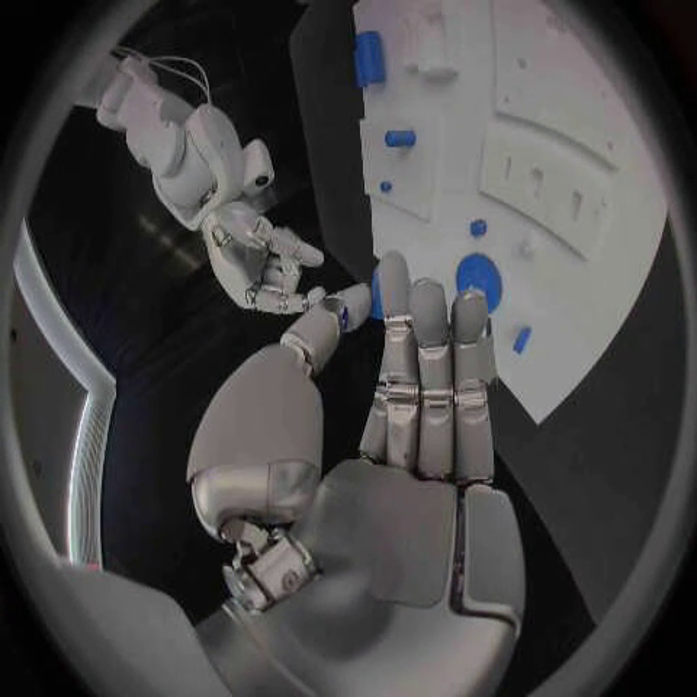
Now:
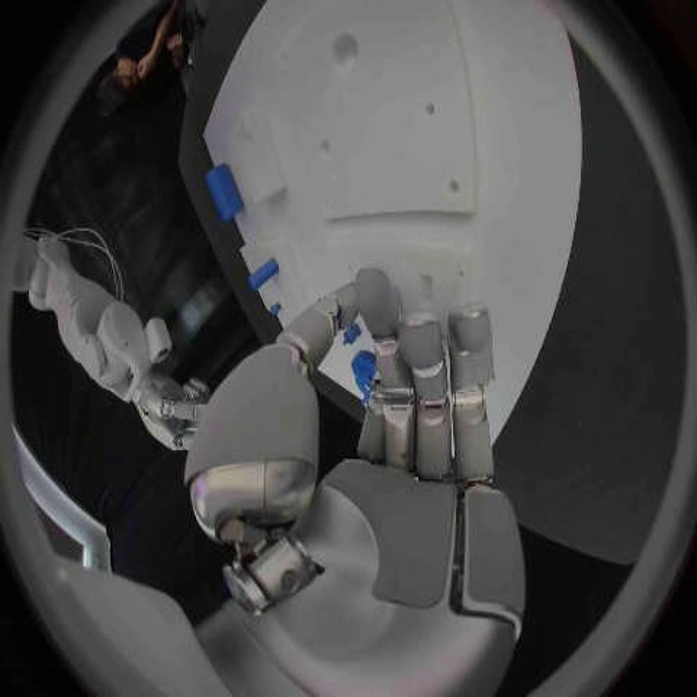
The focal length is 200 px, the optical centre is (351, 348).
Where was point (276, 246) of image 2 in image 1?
[419, 120]
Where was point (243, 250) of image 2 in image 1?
[361, 122]
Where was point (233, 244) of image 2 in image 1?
[341, 121]
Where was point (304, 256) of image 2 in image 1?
[450, 137]
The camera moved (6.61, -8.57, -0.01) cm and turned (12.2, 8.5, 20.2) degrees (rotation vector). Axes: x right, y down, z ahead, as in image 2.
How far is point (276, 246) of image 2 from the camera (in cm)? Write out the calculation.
Match in image 1: (419, 120)
Lens distortion: too large to triangulate
Estimated depth: about 19.8 cm
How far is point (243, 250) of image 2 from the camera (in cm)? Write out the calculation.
Match in image 1: (361, 122)
Lens distortion: too large to triangulate
Estimated depth: about 27.4 cm
